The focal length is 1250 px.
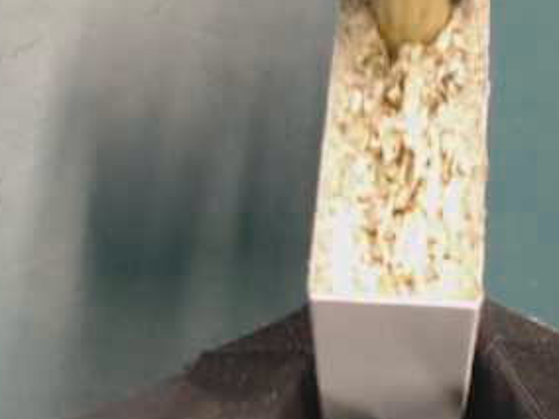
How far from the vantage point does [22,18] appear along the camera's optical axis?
0.175 metres

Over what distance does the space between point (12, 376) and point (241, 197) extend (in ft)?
0.117

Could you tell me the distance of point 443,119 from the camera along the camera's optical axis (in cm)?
12.1

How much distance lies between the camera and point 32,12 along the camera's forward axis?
0.575ft

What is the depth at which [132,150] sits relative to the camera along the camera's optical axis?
0.535ft

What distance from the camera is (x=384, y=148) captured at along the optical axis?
0.120 m

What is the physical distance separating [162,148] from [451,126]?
0.174ft

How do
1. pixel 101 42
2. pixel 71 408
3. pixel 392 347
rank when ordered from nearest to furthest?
pixel 392 347
pixel 71 408
pixel 101 42

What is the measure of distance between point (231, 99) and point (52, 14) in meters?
0.029

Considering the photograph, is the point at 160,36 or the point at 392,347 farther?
the point at 160,36

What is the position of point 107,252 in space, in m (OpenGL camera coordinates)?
(-0.021, -0.005, -0.156)

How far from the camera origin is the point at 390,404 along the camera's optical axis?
123mm

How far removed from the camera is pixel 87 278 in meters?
0.154

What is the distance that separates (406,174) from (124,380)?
4.8cm

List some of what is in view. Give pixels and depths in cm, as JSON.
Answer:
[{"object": "board", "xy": [402, 170], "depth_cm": 11.8}]

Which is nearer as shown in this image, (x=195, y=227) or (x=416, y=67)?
(x=416, y=67)

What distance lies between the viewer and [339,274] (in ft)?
0.370

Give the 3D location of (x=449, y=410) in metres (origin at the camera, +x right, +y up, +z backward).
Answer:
(0.017, -0.020, -0.123)
